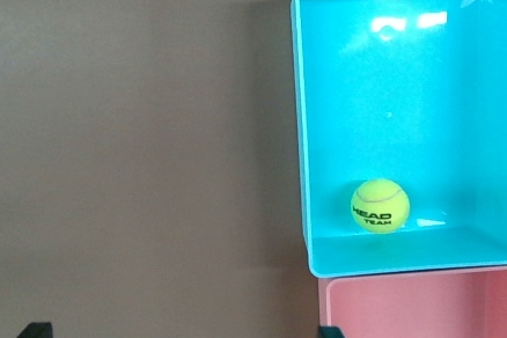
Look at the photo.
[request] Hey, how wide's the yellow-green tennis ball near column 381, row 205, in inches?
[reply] 2.6in, roughly.
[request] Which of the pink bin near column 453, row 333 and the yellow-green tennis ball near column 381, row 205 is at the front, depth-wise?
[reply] Closer: the yellow-green tennis ball
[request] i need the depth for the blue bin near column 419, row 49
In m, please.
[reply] That's 0.537m.
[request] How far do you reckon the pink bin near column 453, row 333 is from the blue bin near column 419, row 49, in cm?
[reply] Somewhere around 37.9cm.
